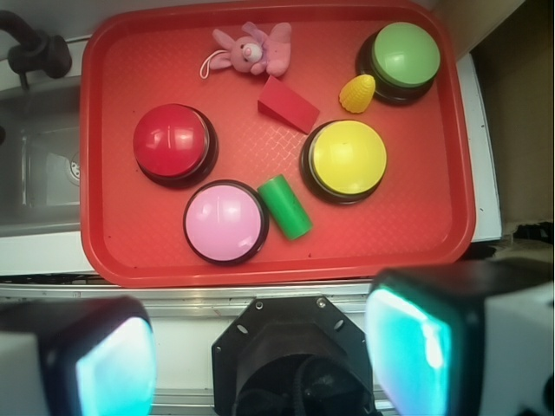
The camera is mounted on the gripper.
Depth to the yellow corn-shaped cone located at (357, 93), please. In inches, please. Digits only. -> 11
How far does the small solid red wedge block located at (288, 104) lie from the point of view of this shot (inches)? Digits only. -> 12
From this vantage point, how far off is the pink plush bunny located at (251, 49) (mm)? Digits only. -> 280
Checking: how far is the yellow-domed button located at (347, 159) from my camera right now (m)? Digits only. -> 0.27
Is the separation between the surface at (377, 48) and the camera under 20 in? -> Yes
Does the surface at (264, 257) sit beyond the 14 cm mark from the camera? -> Yes
